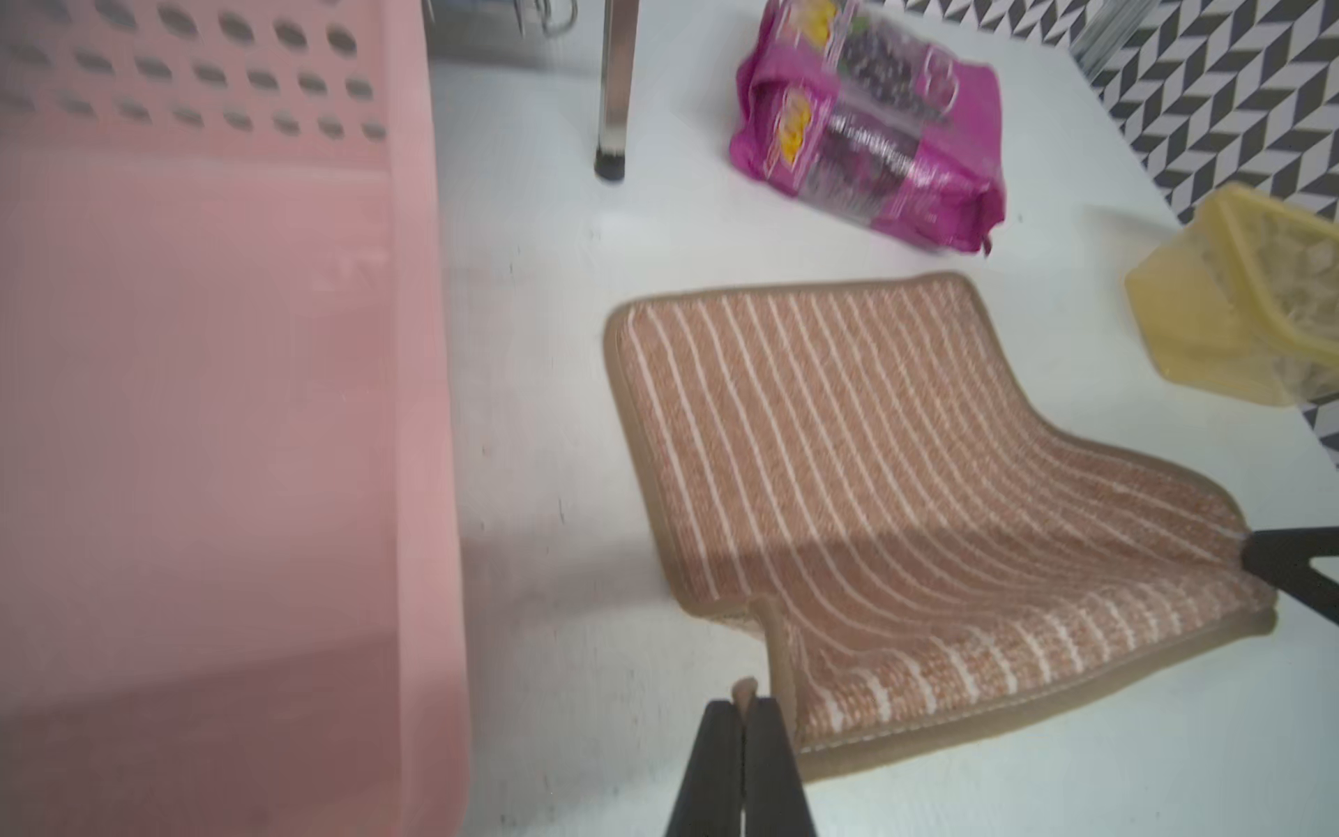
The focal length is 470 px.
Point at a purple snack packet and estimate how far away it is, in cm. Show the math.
Location: (872, 117)
Edge pixels: (742, 64), (1001, 168)
Apparent size = sqrt((1001 - 742)^2 + (168 - 64)^2) = 279 px
Physical size: about 16.6 cm
Distance from the camera = focal length * physical size / apparent size = 470 * 16.6 / 279 = 28.0 cm
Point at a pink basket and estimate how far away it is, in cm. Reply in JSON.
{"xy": [234, 635], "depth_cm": 15.1}
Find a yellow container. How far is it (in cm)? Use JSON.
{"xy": [1234, 294], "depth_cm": 29.5}
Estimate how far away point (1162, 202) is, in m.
0.476
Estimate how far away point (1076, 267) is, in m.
0.377
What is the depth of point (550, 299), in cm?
23.0
